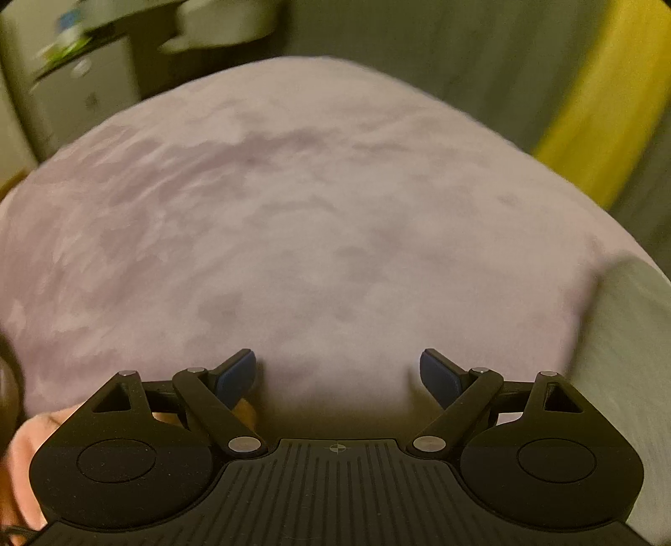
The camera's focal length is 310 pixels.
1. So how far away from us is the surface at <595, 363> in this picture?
About 19.1 cm
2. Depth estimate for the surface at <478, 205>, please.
About 26.2 cm
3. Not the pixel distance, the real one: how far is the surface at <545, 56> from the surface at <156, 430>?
About 109.7 cm
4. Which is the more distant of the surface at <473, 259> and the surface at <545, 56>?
The surface at <545, 56>
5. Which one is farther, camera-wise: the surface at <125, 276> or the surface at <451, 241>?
The surface at <451, 241>
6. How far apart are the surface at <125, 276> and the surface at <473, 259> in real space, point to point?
About 25.9 cm
